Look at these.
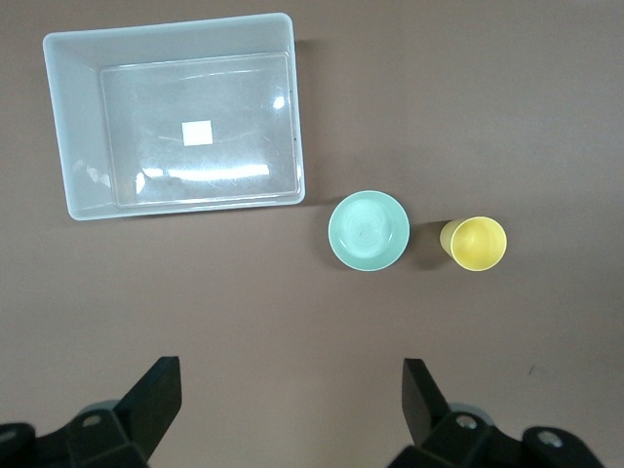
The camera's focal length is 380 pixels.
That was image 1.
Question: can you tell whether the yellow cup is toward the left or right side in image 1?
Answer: Right

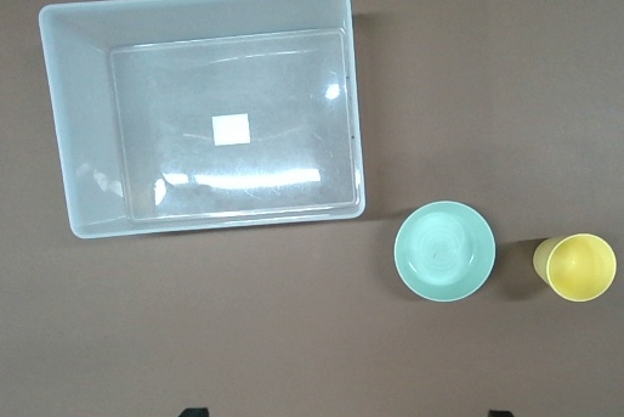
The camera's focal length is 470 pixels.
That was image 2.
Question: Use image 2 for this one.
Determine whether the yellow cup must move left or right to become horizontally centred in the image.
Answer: Left

